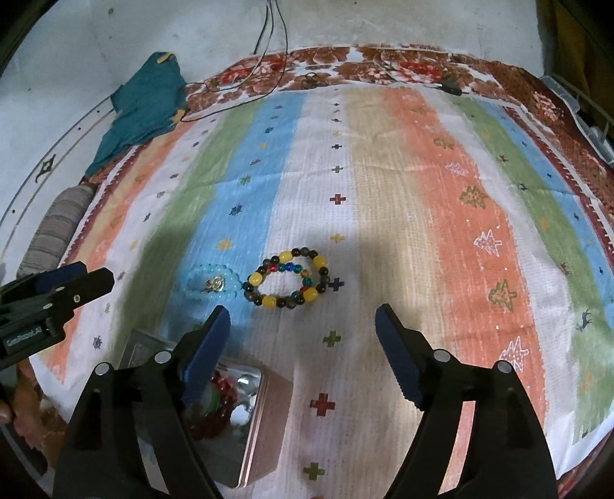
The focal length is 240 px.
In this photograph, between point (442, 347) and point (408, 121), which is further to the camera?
point (408, 121)

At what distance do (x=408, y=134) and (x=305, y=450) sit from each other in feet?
1.54

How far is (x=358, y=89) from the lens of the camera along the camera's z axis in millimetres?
521

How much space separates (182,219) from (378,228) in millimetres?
290

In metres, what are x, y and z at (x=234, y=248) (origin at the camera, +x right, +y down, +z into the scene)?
(-0.090, -0.004, 0.285)

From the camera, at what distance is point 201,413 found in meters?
0.16

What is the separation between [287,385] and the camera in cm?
16.9

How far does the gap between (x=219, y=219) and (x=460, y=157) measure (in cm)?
39.6

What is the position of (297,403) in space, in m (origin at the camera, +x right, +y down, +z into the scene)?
(-0.007, 0.126, 0.167)

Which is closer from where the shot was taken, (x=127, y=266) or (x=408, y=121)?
(x=127, y=266)

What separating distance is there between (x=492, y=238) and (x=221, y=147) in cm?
50.5

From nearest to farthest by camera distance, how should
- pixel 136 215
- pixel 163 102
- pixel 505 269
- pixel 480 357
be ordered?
1. pixel 480 357
2. pixel 505 269
3. pixel 136 215
4. pixel 163 102

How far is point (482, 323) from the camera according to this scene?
177 millimetres

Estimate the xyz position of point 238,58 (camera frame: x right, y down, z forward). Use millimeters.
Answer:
(-289, -809, 717)

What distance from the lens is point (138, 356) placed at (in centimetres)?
15.9

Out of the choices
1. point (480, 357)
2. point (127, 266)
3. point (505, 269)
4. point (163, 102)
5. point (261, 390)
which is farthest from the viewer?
point (163, 102)

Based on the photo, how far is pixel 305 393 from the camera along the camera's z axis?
0.17 meters

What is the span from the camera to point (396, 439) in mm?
135

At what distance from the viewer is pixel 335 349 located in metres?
0.19

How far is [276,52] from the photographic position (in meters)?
0.70

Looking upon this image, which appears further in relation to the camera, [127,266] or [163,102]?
[163,102]

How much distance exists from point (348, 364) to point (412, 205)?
0.20 metres

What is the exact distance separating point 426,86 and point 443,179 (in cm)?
46.8
